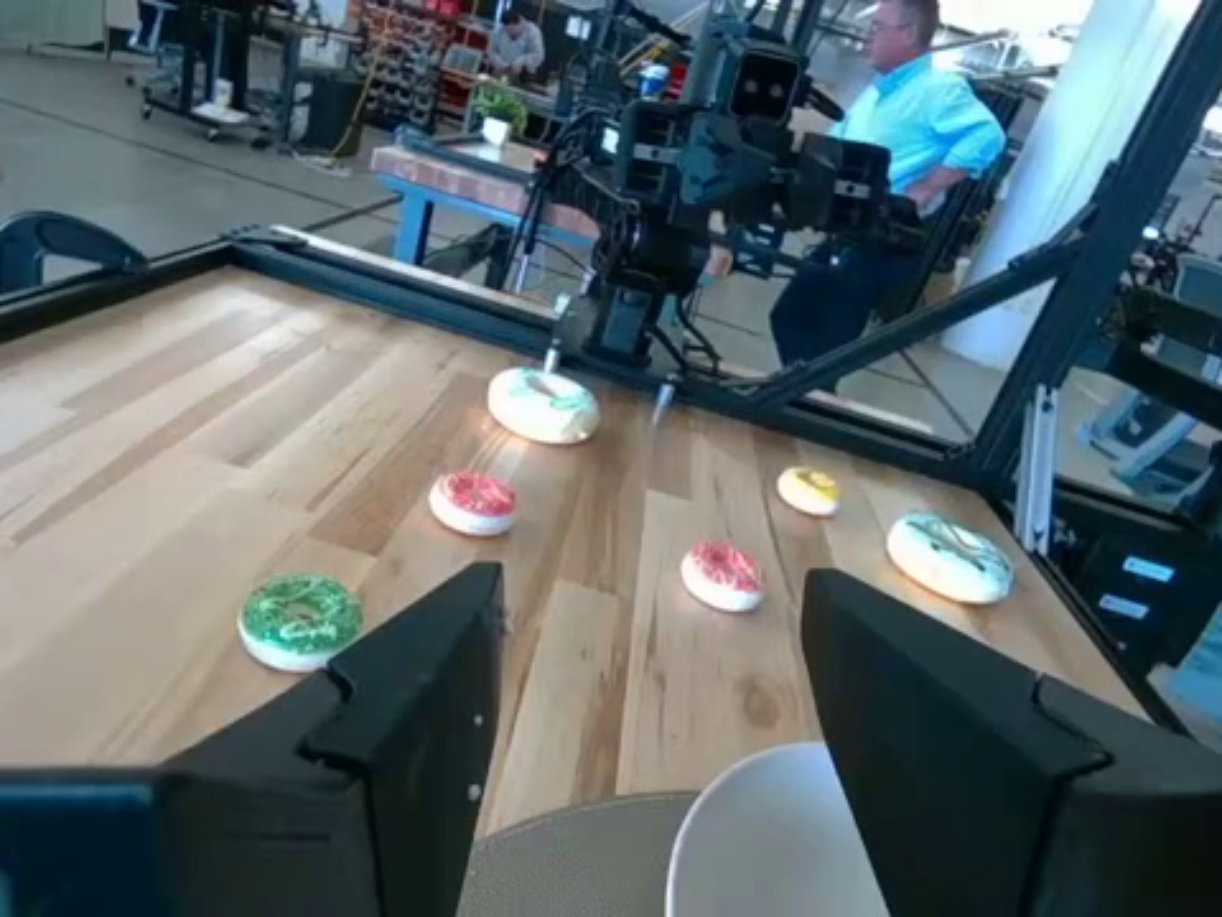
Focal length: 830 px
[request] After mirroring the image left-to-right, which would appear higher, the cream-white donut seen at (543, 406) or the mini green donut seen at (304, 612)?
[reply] the cream-white donut
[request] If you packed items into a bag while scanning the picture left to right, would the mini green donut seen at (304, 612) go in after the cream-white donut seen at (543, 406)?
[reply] no
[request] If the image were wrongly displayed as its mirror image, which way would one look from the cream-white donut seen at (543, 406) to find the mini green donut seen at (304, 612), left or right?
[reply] right
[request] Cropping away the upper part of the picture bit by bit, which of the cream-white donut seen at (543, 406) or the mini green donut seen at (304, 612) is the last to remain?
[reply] the mini green donut
